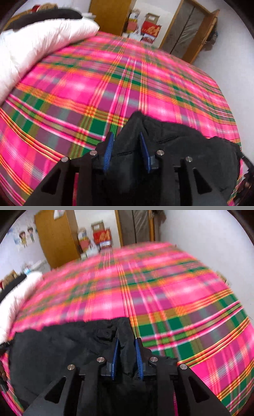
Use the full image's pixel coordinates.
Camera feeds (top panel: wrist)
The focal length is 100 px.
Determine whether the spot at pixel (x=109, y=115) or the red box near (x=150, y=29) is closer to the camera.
the spot at pixel (x=109, y=115)
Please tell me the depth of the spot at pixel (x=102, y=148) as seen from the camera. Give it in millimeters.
87 millimeters
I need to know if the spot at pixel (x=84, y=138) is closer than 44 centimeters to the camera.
yes
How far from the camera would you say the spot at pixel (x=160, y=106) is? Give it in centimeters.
31.4 centimeters
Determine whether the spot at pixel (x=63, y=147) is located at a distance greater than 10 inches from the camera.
no
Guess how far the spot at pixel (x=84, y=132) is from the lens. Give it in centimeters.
20.3 centimeters
